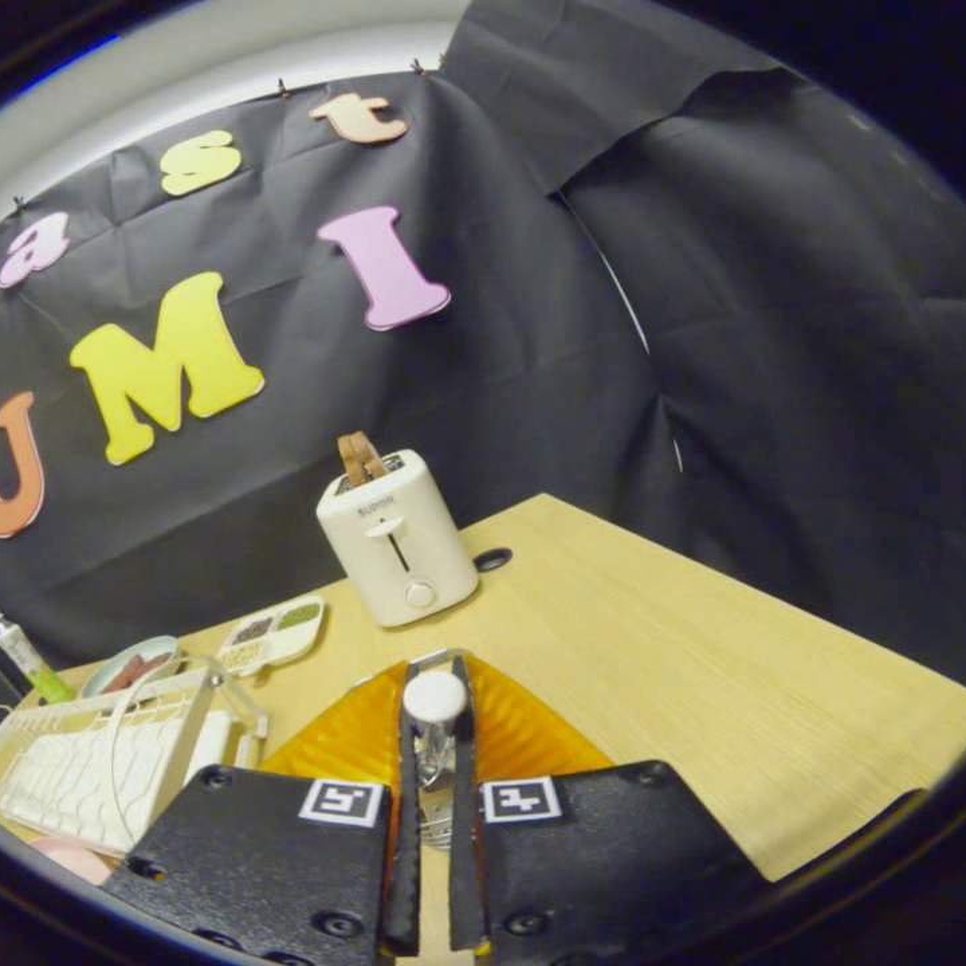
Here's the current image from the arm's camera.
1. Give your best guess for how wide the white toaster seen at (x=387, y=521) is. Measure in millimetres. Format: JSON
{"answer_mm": 116}
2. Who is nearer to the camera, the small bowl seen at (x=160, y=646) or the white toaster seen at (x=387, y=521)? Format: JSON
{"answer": "white toaster"}
